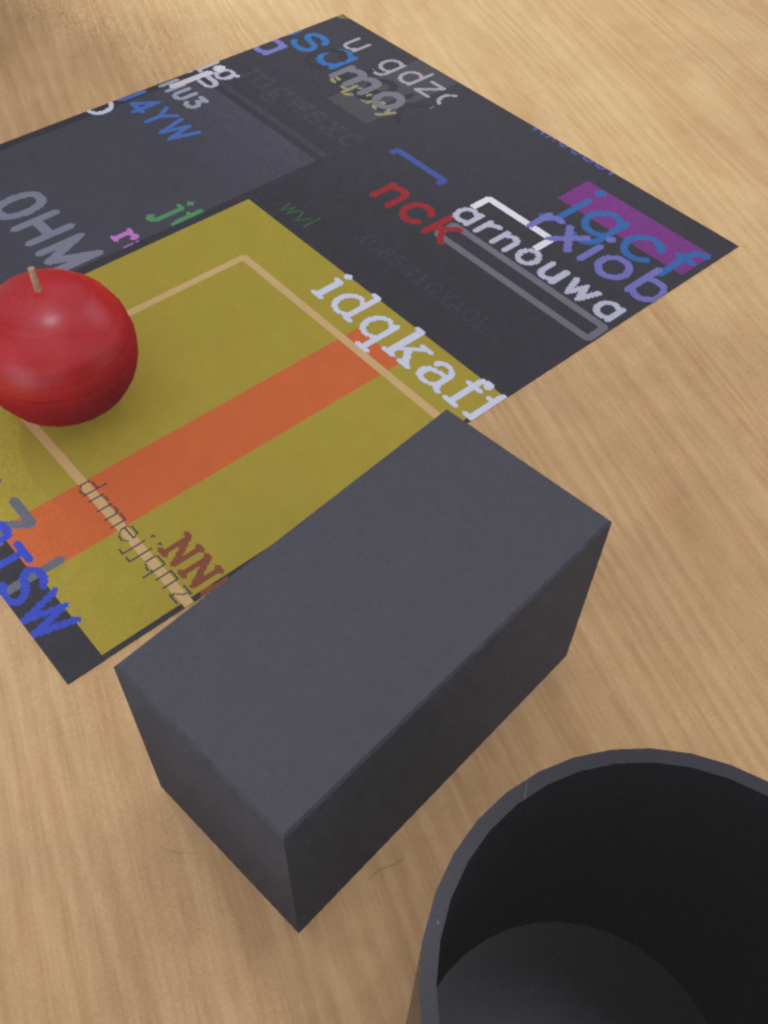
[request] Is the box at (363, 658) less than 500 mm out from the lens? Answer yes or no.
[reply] yes
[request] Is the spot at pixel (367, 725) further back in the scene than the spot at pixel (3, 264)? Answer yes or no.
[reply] no
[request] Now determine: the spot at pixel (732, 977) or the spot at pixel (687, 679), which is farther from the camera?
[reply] the spot at pixel (687, 679)
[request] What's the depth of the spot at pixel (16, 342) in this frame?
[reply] 356 mm
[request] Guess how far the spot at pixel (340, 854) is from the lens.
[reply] 264 mm
